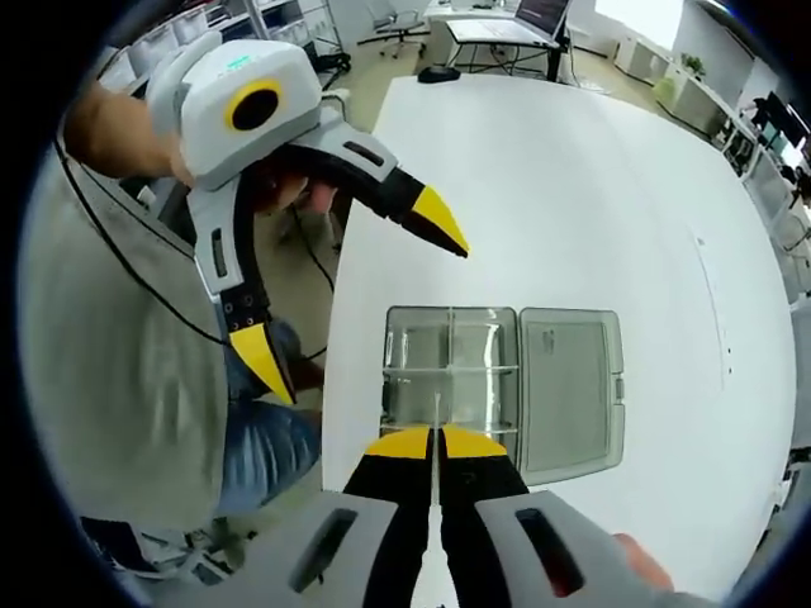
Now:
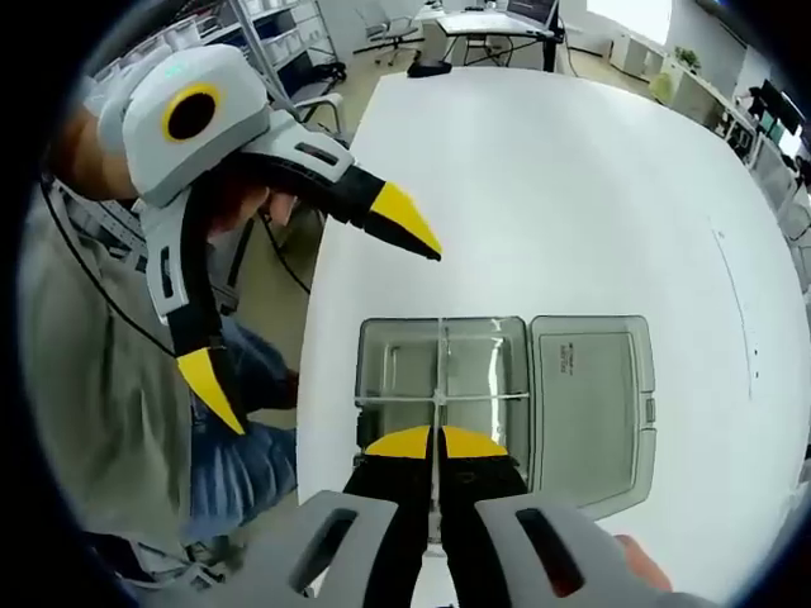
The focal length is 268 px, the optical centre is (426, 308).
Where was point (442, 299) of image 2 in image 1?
[446, 289]
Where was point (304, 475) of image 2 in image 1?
[329, 440]
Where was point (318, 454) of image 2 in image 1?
[343, 420]
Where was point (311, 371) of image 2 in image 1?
[337, 352]
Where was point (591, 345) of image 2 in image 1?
[569, 333]
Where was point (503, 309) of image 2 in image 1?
[498, 300]
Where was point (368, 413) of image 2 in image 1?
[391, 382]
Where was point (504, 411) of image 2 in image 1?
[498, 384]
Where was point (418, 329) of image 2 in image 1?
[432, 316]
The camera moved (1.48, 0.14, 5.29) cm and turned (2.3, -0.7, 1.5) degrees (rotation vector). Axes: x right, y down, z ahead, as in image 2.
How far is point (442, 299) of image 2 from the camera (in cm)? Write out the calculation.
Match in image 1: (446, 289)
Lens distortion: small
Without the rotation = (446, 289) rotated by (-2.3, 0.7, -1.5) degrees = (449, 299)
Parallax in x = 449 − 442 = 7 px, too small to triangulate
Depth by eye ≈ 23.9 cm
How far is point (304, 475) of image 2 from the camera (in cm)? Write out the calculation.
Match in image 1: (329, 440)
Lens distortion: too large to triangulate
Depth by eye ≈ 19.5 cm
